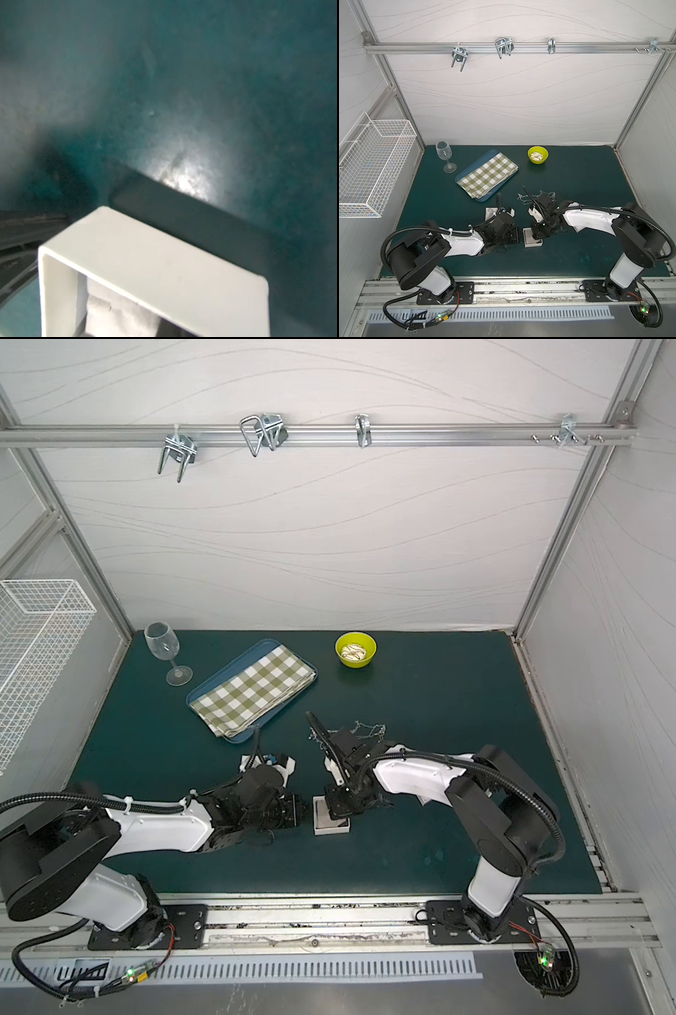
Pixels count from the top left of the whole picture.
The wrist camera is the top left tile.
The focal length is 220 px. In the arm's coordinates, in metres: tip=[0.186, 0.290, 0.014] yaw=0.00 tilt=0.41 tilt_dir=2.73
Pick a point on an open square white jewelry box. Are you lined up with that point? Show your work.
Open square white jewelry box: at (161, 264)
Spot straight below the gripper: (179, 302)
Error right in the picture ~ -0.001 m
Error up in the picture ~ 0.030 m
Picture right, in the arm's axes = (cos(yaw), sin(yaw)) = (cos(0.00), sin(0.00)) = (1.000, 0.000)
Picture up, in the arm's axes = (-sin(yaw), cos(yaw)) = (0.000, 1.000)
Move = error right * picture right + error up * picture up = -0.001 * (1.000, 0.000) + 0.030 * (0.000, 1.000) = (-0.001, 0.030) m
Goal = tip + move = (0.186, 0.290) + (-0.001, 0.030) = (0.185, 0.320) m
Length of the move = sqrt((-0.001)**2 + 0.030**2) = 0.030 m
Lined up (within 0.02 m)? 0.030 >= 0.02, so no
